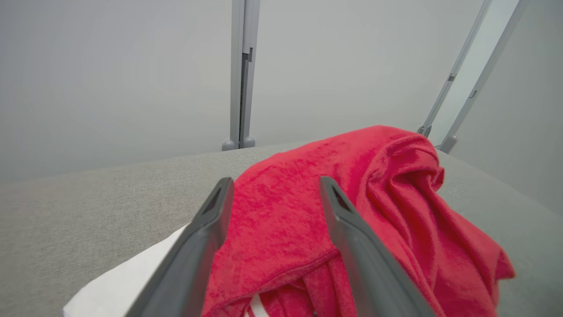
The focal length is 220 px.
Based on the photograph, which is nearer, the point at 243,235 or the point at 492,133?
the point at 243,235

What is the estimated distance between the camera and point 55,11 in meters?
0.354

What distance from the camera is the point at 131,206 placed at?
23.8 centimetres

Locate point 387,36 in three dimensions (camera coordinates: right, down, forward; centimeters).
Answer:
(37.1, -46.5, 74.4)

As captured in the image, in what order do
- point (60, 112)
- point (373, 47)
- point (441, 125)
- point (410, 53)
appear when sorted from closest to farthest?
point (60, 112) → point (373, 47) → point (410, 53) → point (441, 125)

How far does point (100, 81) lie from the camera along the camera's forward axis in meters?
0.444

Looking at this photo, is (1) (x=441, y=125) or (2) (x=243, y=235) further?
(1) (x=441, y=125)

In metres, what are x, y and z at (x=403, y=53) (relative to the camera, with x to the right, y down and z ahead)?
(0.469, -0.445, 0.822)

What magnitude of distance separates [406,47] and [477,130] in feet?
1.662

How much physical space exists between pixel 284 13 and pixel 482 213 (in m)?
0.609

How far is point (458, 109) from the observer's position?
1.020 m

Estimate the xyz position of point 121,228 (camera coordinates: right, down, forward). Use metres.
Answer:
(-0.159, 0.060, 0.210)

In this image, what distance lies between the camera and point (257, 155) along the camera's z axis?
0.380 metres

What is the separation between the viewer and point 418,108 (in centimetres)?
108.2

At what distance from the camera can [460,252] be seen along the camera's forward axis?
0.419 feet

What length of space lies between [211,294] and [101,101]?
1.783 ft

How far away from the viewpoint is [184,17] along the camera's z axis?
0.456 metres

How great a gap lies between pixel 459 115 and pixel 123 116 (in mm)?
1324

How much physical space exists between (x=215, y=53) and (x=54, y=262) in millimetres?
507

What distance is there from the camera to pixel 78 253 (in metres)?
0.181

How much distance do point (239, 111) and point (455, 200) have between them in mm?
555

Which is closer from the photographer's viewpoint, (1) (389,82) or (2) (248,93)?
(2) (248,93)

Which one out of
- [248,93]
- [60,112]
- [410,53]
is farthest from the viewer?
[410,53]
